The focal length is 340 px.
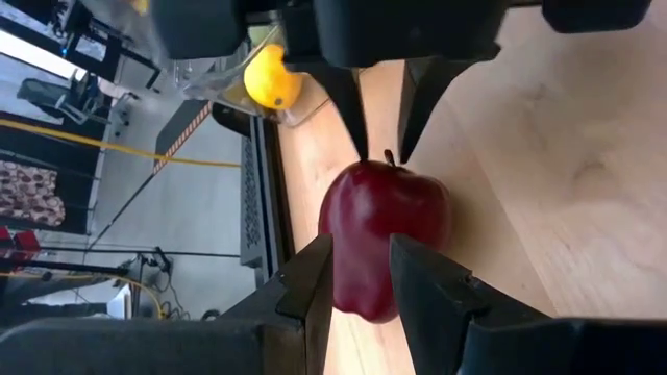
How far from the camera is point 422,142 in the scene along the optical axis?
223mm

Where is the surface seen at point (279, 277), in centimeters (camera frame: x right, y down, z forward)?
(-1.2, 1.8, 7.2)

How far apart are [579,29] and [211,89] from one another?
0.253 meters

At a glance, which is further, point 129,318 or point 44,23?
point 44,23

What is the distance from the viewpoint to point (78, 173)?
13.911ft

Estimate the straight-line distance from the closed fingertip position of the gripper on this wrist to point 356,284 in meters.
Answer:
0.061

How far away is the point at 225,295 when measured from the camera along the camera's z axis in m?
1.889

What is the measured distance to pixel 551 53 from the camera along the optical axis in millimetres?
180

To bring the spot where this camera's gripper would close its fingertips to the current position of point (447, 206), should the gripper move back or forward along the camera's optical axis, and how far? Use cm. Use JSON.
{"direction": "forward", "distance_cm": 5.9}

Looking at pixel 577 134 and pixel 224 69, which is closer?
pixel 577 134

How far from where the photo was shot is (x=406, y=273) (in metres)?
0.094

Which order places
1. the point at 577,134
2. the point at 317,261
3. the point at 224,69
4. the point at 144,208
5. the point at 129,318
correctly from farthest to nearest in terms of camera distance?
1. the point at 144,208
2. the point at 129,318
3. the point at 224,69
4. the point at 577,134
5. the point at 317,261

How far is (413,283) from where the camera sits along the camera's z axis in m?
0.089

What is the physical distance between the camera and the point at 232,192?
84.06 inches

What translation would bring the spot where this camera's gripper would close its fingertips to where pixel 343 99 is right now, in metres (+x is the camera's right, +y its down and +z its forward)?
(-0.007, -0.063, 0.051)

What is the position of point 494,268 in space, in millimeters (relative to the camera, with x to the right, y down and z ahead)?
(81, 39, 172)

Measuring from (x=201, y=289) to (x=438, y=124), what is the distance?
217.7 cm

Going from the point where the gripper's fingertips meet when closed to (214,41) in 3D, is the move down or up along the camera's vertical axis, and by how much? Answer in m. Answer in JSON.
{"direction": "up", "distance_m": 0.076}

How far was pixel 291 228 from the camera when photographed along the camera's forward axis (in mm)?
289

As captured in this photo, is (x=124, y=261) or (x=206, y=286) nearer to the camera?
(x=206, y=286)

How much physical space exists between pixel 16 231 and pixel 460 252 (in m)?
4.662

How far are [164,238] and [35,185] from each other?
2330 millimetres

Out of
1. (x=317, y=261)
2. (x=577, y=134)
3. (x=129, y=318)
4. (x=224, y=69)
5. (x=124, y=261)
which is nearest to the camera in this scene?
(x=317, y=261)

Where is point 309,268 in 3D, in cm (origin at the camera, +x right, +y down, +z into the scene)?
(-0.6, 1.7, 7.6)

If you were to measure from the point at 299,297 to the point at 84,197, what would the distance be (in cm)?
508.2

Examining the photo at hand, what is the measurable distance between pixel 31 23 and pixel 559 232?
4.996m

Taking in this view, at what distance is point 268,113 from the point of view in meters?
0.320
